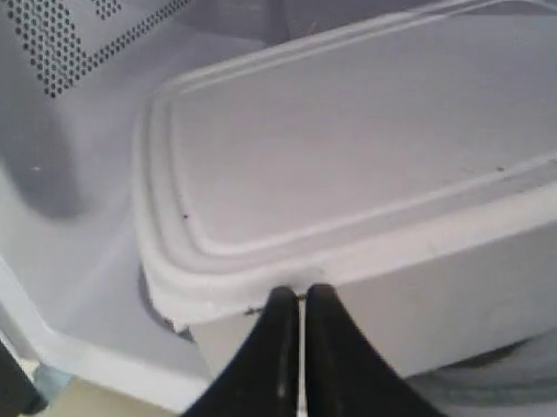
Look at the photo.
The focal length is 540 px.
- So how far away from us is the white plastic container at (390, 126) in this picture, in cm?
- Roughly 17.1 cm.
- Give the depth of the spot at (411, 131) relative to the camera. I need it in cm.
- About 16.7 cm.
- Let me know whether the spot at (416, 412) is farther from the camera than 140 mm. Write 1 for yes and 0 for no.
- 0
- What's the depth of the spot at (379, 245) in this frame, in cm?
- The spot at (379, 245) sits about 13.0 cm away.
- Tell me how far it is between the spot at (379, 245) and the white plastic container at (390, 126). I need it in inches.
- 2.2 in or so.
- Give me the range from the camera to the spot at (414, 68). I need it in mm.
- 202 mm or so.
